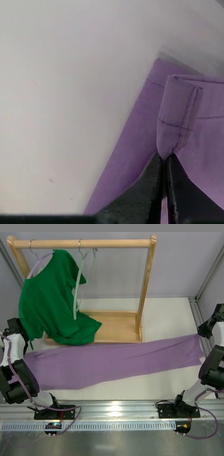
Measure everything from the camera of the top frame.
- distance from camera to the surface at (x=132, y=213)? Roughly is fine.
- The surface at (x=132, y=213) lies at roughly 3 in from the camera.
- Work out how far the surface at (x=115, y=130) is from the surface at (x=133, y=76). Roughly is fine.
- The distance from the surface at (x=115, y=130) to the surface at (x=133, y=76) is 2 in.
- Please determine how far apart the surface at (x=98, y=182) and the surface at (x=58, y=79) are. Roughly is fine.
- A string stretched from the surface at (x=98, y=182) to the surface at (x=58, y=79) would measure 4 in.
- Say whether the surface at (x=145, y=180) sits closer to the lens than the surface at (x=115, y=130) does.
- yes
